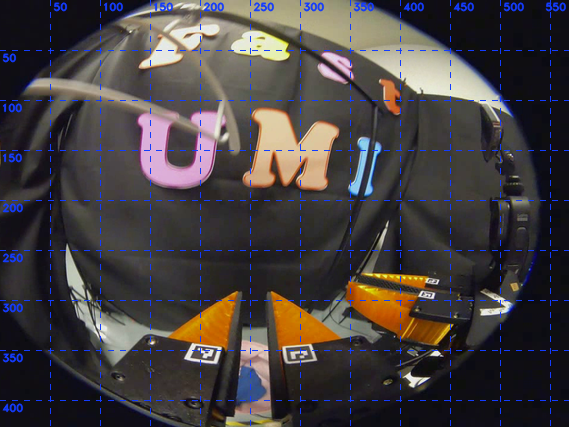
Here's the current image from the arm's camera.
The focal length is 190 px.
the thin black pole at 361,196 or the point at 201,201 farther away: the point at 201,201
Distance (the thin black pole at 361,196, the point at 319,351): 38.6 cm
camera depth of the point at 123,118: 36.9 cm
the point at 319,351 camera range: 6.1 cm
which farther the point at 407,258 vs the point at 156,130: the point at 407,258
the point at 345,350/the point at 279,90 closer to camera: the point at 345,350
